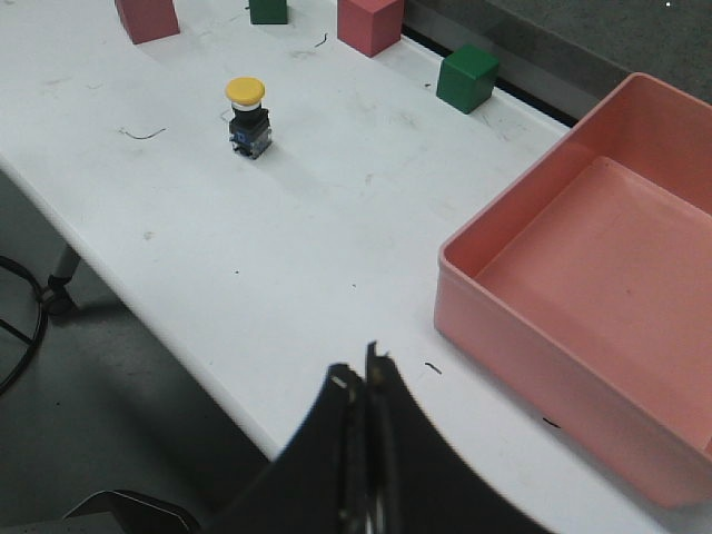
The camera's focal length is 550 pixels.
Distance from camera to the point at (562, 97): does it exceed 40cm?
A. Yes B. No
A. Yes
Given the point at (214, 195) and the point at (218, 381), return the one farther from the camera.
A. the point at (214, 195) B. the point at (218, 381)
A. the point at (214, 195)
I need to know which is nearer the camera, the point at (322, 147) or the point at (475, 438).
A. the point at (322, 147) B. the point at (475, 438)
B. the point at (475, 438)
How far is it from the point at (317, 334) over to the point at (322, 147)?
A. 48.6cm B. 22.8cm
B. 22.8cm
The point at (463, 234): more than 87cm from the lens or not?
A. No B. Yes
A. No
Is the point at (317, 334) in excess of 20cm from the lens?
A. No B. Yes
B. Yes
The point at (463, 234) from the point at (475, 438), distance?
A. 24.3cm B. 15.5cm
B. 15.5cm
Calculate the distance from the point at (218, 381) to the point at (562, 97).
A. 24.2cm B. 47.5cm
B. 47.5cm
